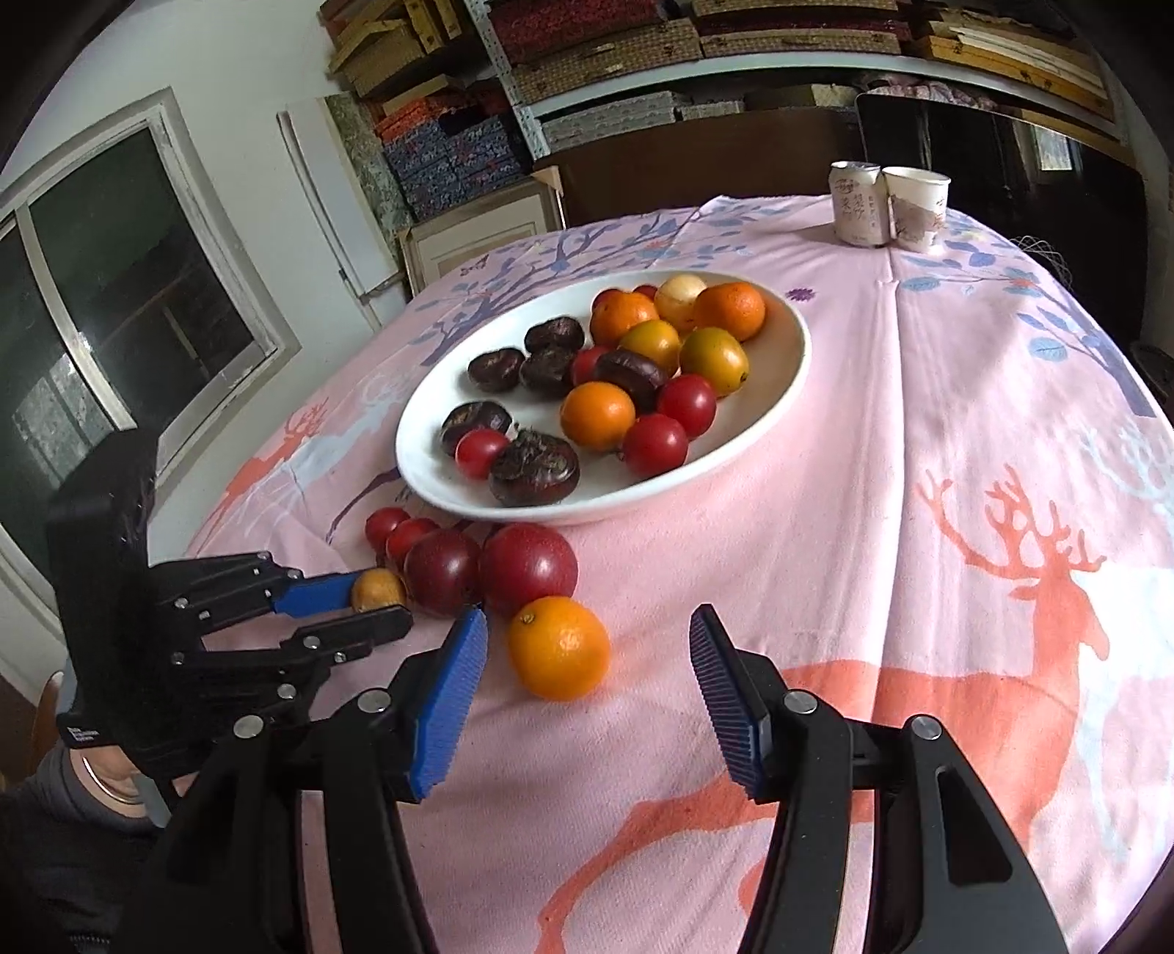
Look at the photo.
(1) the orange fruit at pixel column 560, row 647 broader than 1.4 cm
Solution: yep
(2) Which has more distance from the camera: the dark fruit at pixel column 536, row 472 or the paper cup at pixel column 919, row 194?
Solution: That would be the paper cup.
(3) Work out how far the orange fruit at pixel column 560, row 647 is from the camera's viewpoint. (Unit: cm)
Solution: It's 14.1 cm away.
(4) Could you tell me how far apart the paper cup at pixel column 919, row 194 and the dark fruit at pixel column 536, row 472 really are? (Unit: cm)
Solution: The distance is about 44.3 cm.
